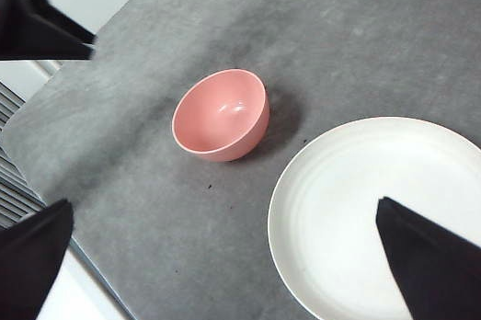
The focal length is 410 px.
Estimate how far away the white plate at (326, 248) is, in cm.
35.2
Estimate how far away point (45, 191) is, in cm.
61.4
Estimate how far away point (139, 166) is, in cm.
56.0
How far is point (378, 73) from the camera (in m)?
0.48
